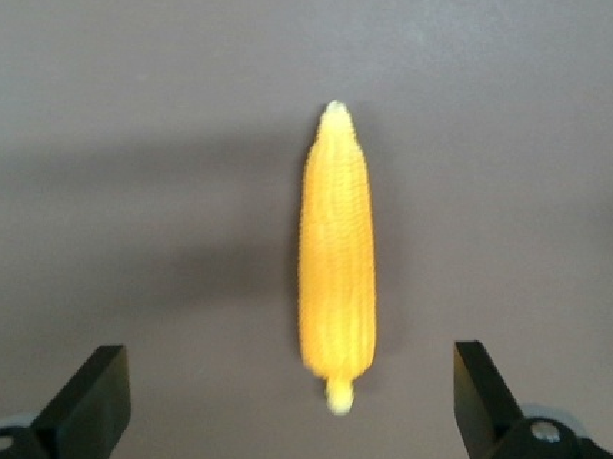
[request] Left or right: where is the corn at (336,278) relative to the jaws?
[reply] Right
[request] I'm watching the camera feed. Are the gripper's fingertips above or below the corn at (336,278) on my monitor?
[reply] Below
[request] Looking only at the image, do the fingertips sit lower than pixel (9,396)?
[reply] No
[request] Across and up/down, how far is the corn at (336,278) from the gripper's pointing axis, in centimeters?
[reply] Right by 1.7 cm / down by 4.0 cm
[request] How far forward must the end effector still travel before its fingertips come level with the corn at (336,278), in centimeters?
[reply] 17.1 cm
